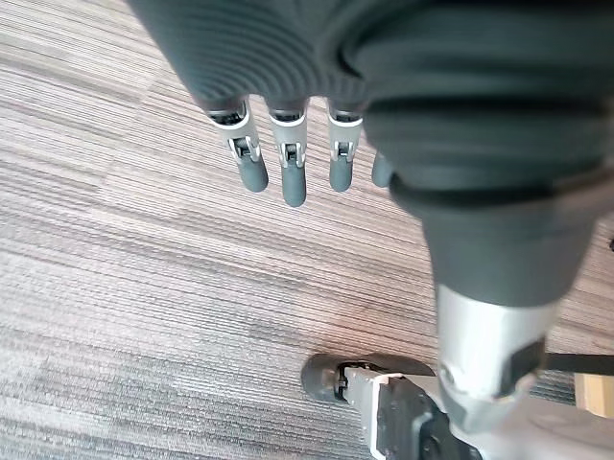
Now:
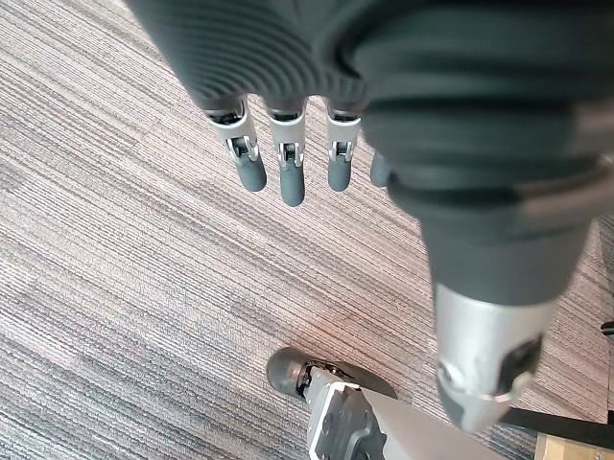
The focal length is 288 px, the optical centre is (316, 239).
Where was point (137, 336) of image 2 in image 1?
[166, 387]
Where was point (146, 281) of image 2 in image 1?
[156, 330]
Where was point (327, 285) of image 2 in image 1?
[337, 281]
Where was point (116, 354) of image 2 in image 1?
[150, 409]
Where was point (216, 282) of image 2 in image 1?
[227, 310]
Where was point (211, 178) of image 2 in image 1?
[188, 205]
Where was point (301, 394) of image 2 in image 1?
[341, 397]
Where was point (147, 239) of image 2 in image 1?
[143, 287]
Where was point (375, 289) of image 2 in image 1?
[385, 272]
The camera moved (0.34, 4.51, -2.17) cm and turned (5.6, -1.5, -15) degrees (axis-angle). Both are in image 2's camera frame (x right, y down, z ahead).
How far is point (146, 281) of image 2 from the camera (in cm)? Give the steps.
In image 1: (156, 330)
Lens distortion: small
With the camera's turn undone = (156, 330) rotated by (-5.6, 1.5, 15) degrees = (139, 315)
Disparity in y = 315 − 281 = 34 px
Pixels from centre = 315 − 239 = 76 px
Depth = (focal length × move down − pixels from centre × move ahead) ÷ disparity = (288 × 4.51 − 76 × (-2.17)) ÷ 34 = (1298.88 − (-164.92)) ÷ 34 = 1463.8 ÷ 34 = 43.1 cm
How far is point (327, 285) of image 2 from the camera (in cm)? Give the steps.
In image 1: (337, 281)
Lens distortion: small
With the camera's turn undone = (337, 281) rotated by (-5.6, 1.5, 15) degrees = (329, 315)
Disparity in y = 315 − 285 = 30 px
Pixels from centre = 315 − 239 = 76 px
Depth = (focal length × move down − pixels from centre × move ahead) ÷ disparity = (288 × 4.51 − 76 × (-2.17)) ÷ 30 = (1298.88 − (-164.92)) ÷ 30 = 1463.8 ÷ 30 = 48.8 cm
